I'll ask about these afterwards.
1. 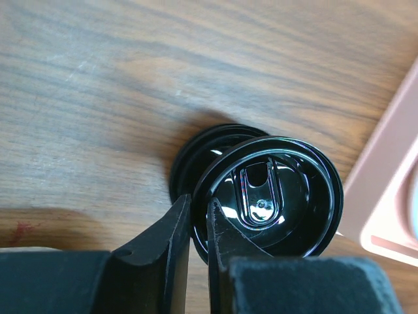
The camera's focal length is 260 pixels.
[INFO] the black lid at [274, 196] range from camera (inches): 6.2
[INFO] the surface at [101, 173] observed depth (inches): 7.1
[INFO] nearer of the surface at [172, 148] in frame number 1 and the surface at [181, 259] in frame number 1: surface at [181, 259] in frame number 1
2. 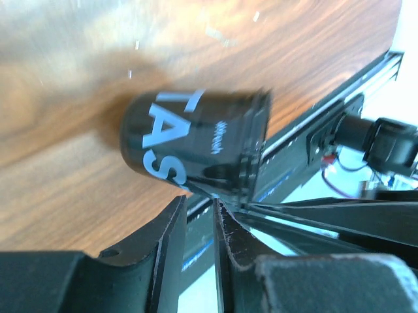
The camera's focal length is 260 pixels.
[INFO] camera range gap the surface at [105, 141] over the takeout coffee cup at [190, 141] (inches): 2.1
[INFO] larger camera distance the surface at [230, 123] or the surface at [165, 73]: surface at [165, 73]
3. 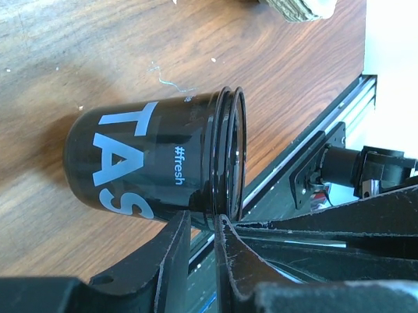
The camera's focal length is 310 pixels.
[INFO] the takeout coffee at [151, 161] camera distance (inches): 6.0
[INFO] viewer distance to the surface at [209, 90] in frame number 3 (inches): 11.8
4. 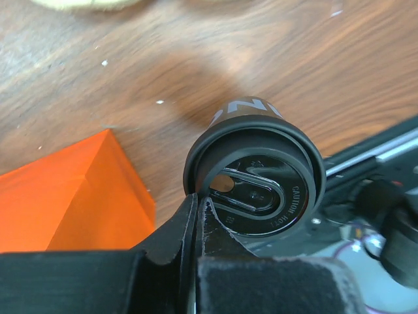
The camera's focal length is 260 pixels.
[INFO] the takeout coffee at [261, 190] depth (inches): 6.1
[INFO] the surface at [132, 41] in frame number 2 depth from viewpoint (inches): 7.5
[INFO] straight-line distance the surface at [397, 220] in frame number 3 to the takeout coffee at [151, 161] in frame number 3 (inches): 4.3
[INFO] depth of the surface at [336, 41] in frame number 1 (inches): 7.9
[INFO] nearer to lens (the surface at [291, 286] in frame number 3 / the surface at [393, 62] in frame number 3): surface at [291, 286] in frame number 3
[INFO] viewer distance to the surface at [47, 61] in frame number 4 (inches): 9.5
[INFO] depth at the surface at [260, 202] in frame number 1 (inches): 6.2
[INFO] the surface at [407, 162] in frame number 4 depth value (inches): 14.5
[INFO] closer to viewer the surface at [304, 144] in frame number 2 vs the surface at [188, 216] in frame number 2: surface at [188, 216] in frame number 2
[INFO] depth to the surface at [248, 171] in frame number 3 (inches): 14.9
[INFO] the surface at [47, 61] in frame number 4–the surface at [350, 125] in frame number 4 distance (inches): 13.9
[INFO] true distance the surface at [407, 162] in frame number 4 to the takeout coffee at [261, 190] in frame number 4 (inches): 13.1
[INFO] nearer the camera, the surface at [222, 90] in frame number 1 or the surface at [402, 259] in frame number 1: surface at [222, 90] in frame number 1
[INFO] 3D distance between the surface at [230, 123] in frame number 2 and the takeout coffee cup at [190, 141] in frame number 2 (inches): 1.0
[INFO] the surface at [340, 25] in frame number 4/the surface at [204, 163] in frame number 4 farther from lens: surface at [340, 25] in frame number 4
